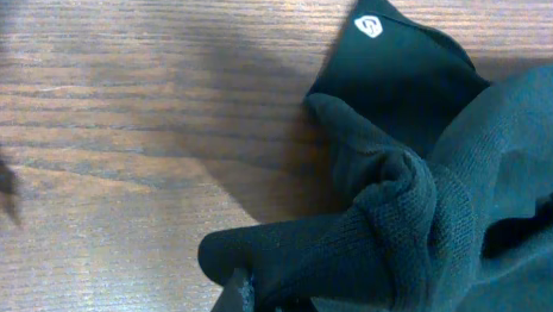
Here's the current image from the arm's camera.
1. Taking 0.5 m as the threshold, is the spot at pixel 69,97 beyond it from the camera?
no
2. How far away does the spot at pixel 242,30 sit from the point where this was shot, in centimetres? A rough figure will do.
27 cm
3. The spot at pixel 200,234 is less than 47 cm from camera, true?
yes
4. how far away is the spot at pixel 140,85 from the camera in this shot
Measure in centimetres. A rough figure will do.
25 cm
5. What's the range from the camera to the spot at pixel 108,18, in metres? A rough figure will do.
0.25 m
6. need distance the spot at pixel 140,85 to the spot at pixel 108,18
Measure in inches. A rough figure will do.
2 in
